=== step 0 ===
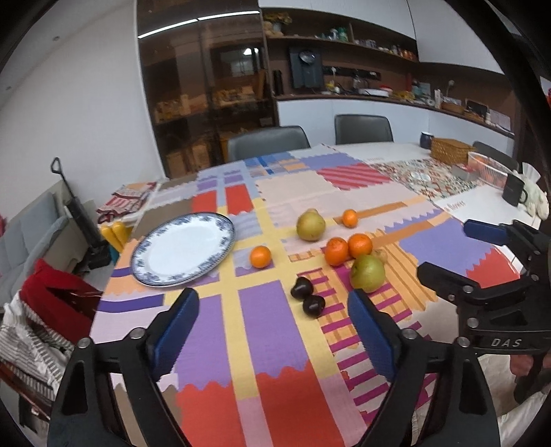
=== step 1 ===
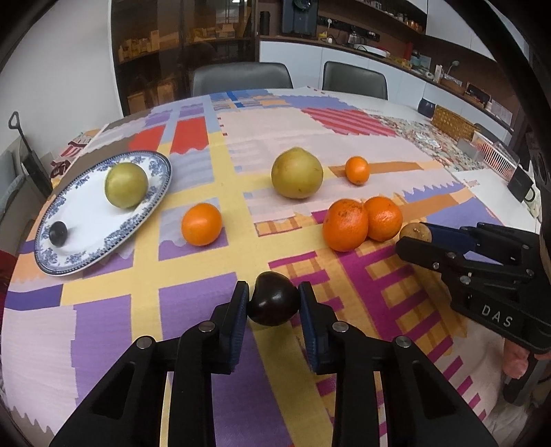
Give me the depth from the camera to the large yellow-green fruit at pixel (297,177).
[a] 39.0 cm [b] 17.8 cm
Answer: b
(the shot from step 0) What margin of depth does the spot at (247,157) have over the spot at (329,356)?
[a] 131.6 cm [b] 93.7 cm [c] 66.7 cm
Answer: c
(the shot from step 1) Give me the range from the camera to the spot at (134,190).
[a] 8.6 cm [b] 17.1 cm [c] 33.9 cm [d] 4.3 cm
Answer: b
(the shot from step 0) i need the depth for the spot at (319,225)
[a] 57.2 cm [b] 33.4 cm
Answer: b
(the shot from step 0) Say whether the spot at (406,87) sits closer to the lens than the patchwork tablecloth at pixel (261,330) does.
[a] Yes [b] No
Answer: b
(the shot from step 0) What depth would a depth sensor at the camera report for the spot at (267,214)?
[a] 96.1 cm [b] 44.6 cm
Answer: b
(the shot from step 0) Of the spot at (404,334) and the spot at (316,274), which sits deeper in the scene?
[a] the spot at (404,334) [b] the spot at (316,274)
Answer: b
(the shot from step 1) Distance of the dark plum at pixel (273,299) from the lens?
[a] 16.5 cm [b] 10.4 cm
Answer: b
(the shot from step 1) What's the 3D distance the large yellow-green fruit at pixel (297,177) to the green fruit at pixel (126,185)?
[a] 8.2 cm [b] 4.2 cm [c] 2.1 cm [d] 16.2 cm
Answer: d
